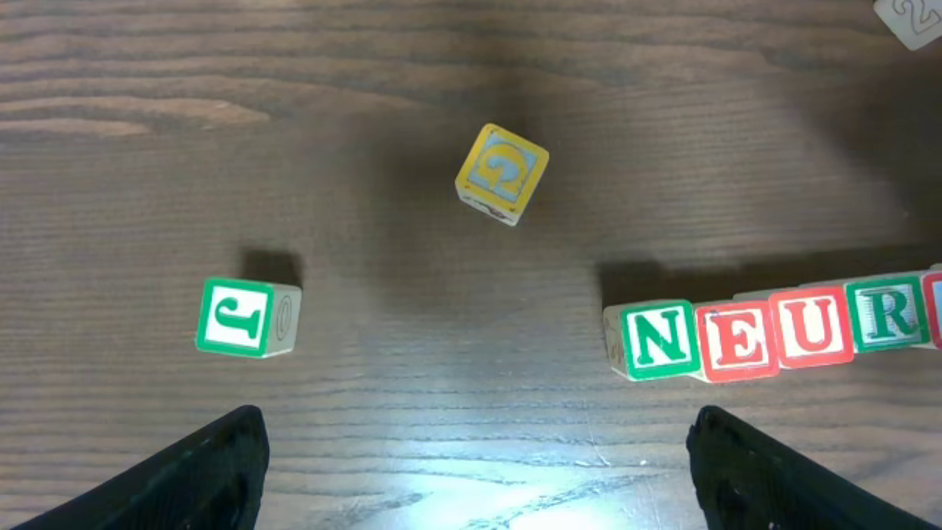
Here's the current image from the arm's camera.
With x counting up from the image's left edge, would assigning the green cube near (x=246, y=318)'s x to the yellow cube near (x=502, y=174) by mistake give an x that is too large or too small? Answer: too small
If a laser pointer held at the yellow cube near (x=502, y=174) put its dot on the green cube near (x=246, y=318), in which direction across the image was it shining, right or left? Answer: left
